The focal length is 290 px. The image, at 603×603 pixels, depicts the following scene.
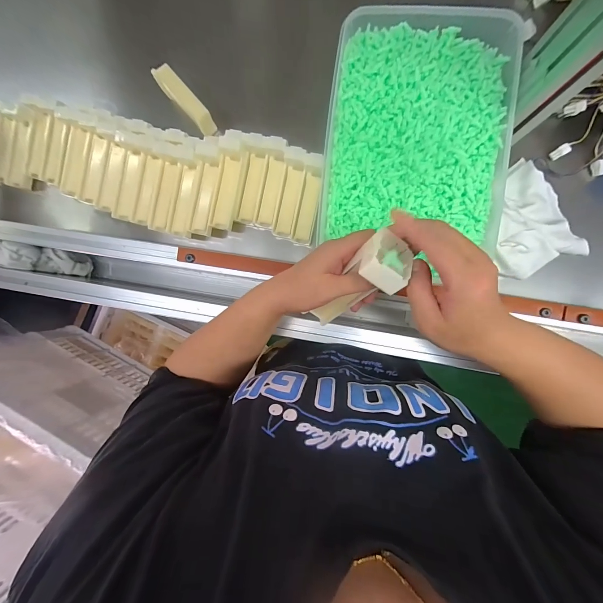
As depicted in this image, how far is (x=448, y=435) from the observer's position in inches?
9.21

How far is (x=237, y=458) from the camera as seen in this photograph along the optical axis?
0.203 meters

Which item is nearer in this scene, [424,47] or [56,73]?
[424,47]

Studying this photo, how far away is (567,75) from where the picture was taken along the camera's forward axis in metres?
0.308

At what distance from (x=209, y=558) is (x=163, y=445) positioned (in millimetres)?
82

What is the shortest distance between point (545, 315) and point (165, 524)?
43.6 centimetres

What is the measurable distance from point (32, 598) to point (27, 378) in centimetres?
48.5

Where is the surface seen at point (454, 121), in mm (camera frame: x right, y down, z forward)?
(213, -251, 399)

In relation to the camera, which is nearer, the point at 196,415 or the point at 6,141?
the point at 196,415

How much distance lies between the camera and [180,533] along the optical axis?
0.157 meters

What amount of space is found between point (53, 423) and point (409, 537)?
50.7cm

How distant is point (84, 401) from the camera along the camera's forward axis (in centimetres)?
50.6

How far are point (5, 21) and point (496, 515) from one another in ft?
4.554

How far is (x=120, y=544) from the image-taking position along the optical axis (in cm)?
14.9

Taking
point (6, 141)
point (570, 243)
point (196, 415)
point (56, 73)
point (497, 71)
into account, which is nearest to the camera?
point (196, 415)

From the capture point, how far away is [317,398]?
0.849 feet

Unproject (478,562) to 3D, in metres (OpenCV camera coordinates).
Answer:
(0.102, 0.150, 0.164)

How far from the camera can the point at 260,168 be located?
0.497 m

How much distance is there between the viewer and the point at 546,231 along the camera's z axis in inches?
17.76

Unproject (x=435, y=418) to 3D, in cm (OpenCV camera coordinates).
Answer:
(11.7, 10.2, 24.8)

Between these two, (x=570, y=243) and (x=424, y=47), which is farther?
(x=570, y=243)

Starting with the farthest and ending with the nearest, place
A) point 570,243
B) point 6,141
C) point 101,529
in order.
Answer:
point 6,141 > point 570,243 > point 101,529

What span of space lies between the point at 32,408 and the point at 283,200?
0.510m
